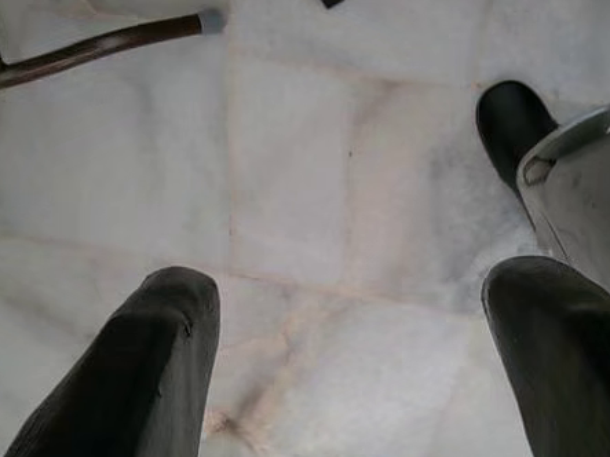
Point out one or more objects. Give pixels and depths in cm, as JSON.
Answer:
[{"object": "marble floor", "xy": [328, 131], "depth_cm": 64.4}]

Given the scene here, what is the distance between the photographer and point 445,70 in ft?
1.969

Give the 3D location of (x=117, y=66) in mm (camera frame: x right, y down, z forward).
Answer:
(-224, -194, 688)

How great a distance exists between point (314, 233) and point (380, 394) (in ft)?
0.728

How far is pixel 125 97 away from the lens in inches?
27.32

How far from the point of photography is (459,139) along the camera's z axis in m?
0.612

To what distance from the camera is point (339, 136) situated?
25.31 inches

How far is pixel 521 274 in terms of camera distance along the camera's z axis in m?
0.092

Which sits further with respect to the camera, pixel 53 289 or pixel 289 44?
pixel 53 289

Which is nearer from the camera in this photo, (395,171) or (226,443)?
(395,171)

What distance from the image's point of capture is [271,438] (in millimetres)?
747

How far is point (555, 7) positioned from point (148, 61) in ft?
1.481

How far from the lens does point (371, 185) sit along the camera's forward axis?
646 mm

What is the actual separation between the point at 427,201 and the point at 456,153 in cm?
6.2

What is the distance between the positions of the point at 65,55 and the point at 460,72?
40.6cm

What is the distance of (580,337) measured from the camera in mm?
71

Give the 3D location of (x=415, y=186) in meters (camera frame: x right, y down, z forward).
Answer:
(0.126, -0.048, 0.635)
